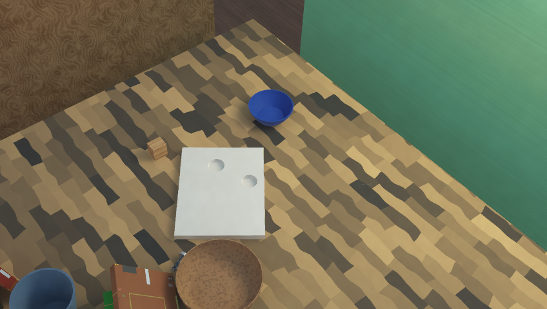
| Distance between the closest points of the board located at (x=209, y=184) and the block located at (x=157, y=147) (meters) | 0.026 |
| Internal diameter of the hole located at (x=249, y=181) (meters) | 0.028 |
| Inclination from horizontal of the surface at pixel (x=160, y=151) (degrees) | 90 |
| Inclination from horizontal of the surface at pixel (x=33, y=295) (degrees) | 80 |
